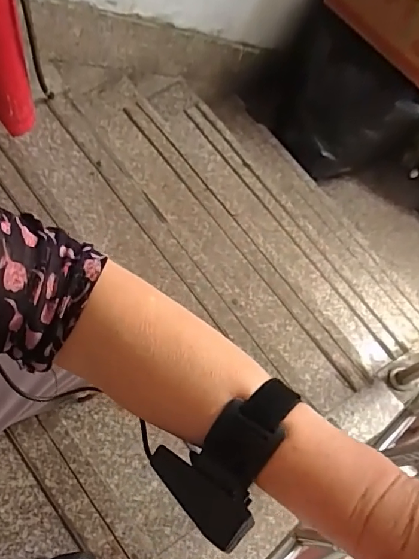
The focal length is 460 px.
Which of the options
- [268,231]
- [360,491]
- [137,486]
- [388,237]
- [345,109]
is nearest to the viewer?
[360,491]

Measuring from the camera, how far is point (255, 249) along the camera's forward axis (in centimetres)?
154.7

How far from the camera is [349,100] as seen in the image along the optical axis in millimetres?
2078

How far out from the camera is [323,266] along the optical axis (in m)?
1.747

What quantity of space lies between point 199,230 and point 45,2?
710 millimetres

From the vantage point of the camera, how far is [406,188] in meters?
2.446

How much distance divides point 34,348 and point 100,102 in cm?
153.3

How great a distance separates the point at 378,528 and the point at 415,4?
6.601 ft

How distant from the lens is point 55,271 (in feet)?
0.850

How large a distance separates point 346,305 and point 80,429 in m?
1.106

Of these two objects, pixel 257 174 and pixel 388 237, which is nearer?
pixel 257 174

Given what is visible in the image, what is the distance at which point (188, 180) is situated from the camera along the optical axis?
1610 millimetres

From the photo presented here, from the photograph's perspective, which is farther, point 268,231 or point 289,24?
point 289,24

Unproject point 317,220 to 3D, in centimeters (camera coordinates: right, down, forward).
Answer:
(40.6, -19.2, 209.3)

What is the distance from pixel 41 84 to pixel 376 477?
53.62 inches

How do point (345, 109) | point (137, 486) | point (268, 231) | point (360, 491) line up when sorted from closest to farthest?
1. point (360, 491)
2. point (137, 486)
3. point (268, 231)
4. point (345, 109)

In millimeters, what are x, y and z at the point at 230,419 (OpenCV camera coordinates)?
(11, 80, 250)

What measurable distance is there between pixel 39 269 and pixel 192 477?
0.152 meters

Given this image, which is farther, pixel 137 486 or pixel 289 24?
pixel 289 24

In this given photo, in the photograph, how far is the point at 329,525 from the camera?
0.235m

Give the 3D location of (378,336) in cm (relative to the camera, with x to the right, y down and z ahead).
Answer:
(55.2, 22.3, 168.6)

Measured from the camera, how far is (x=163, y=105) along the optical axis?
1.946 m

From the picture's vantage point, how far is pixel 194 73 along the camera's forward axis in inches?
79.15
